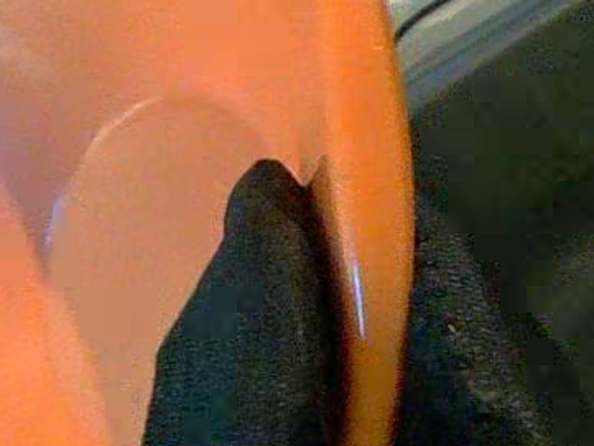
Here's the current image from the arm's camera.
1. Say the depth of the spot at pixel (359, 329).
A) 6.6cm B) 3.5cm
A)
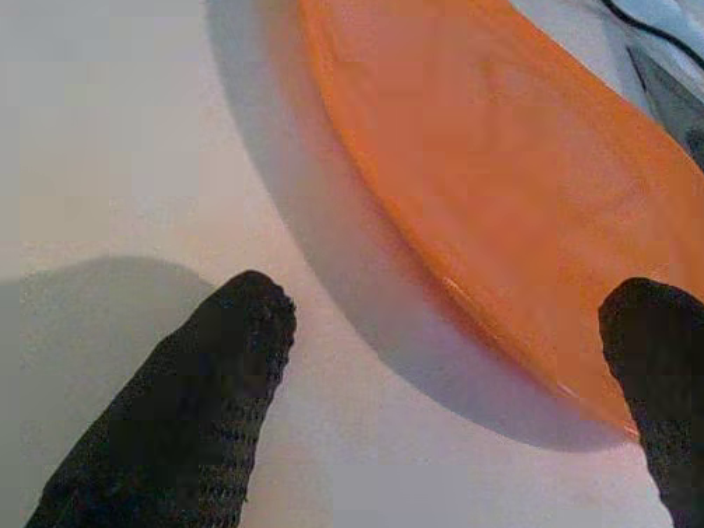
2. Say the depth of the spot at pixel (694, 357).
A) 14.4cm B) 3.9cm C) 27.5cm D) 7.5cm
D)
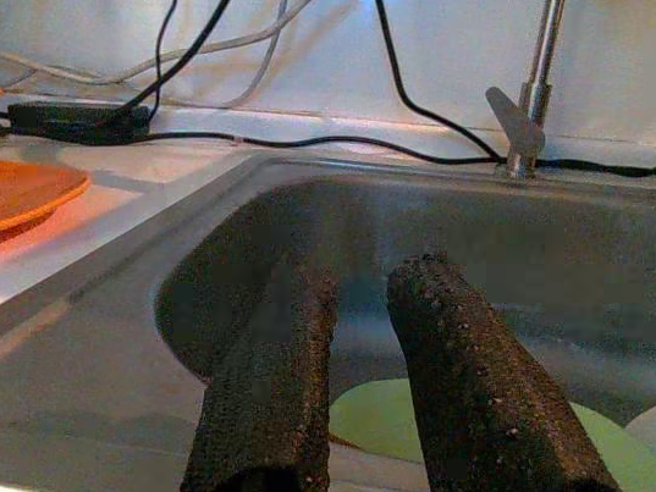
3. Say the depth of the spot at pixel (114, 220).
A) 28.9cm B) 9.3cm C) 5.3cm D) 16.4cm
A)
